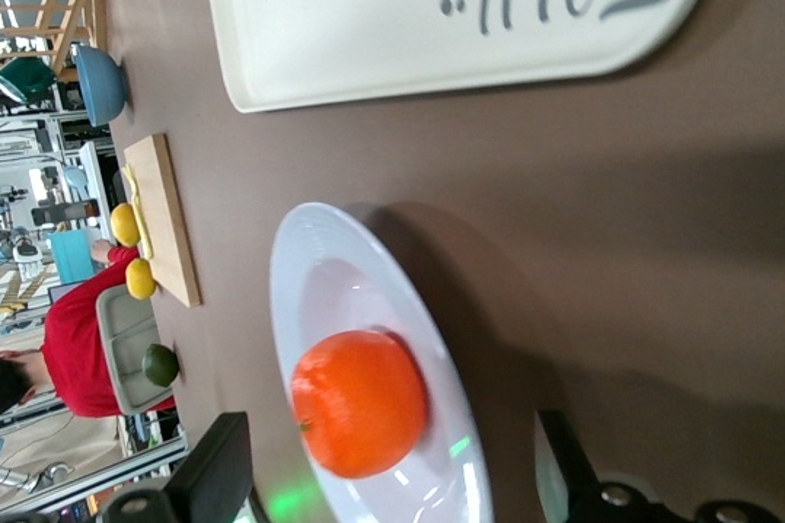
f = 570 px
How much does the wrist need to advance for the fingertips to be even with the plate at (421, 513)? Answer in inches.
4.9 inches
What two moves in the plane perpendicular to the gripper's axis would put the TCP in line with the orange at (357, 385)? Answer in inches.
0.9 inches left and 1.2 inches down
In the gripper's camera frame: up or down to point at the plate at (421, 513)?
down
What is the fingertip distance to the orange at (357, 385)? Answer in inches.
4.3 inches
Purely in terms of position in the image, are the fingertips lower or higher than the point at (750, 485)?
higher
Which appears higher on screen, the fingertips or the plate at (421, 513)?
the fingertips
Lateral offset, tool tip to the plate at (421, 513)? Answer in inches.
0.3 inches right
